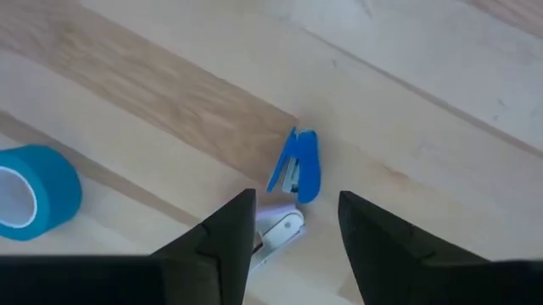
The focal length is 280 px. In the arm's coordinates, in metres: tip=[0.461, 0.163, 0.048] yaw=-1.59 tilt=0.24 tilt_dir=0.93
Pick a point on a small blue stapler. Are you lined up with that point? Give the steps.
Small blue stapler: pixel (303, 163)
Spot straight below the gripper: (306, 170)
Error right in the image ≈ -0.002 m
Error up in the image ≈ 0.005 m
Image right, in the arm's axes = (cos(yaw), sin(yaw)) = (cos(-1.59), sin(-1.59)) = (-0.019, -1.000)
Image up, in the arm's axes = (-sin(yaw), cos(yaw)) = (1.000, -0.019)
Move = error right × image right + error up × image up = -0.002 × (-0.019, -1.000) + 0.005 × (1.000, -0.019) = (0.005, 0.002) m
New position = tip + move = (0.461, 0.163) + (0.005, 0.002) = (0.466, 0.165) m
Length of the move = √(0.005² + 0.002²) = 0.005 m
Lined up (within 0.02 m)? 0.005 < 0.02, so yes
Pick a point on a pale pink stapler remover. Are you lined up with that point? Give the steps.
Pale pink stapler remover: pixel (280, 232)
Spot straight below the gripper: (306, 170)
Error right in the image ≈ -0.014 m
Error up in the image ≈ -0.039 m
Image right, in the arm's axes = (cos(yaw), sin(yaw)) = (cos(-1.59), sin(-1.59)) = (-0.019, -1.000)
Image up, in the arm's axes = (-sin(yaw), cos(yaw)) = (1.000, -0.019)
Move = error right × image right + error up × image up = -0.014 × (-0.019, -1.000) + (-0.039) × (1.000, -0.019) = (-0.039, 0.015) m
New position = tip + move = (0.461, 0.163) + (-0.039, 0.015) = (0.422, 0.178) m
Length of the move = √((-0.039)² + 0.015²) = 0.042 m
Lined up (within 0.02 m)? 0.042 ≥ 0.02, so no
